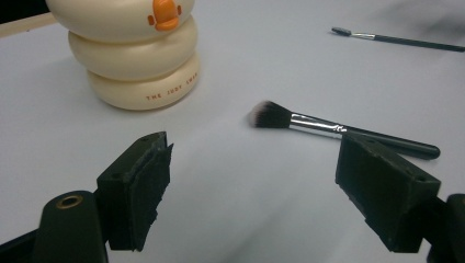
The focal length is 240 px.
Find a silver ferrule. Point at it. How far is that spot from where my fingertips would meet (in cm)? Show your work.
Where the fingertips would meet: pixel (252, 147), depth ≈ 11.4 cm
Silver ferrule: pixel (305, 123), depth ≈ 20.6 cm
Ahead = object depth − fingertip depth = 20.6 − 11.4 = 9.2 cm
Right of the fingertips ≈ 5.3 cm
Down from the fingertips ≈ -1.5 cm
Straight-line distance = √(ahead² + right² + down²) = √(9.2² + 5.3² + (-1.5)²) = 10.7 cm
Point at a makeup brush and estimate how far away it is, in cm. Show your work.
Pixel: (270, 116)
Opposite edges: (251, 112), (436, 147)
Apparent size = √((436 − 251)² + (147 − 112)²) = 188 px
Actual size ≈ 15.2 cm
Depth = focal length × actual size ÷ apparent size = 240 × 15.2 ÷ 188 = 19.4 cm
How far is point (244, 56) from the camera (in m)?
0.282
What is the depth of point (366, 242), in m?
0.153
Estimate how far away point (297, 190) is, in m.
0.174
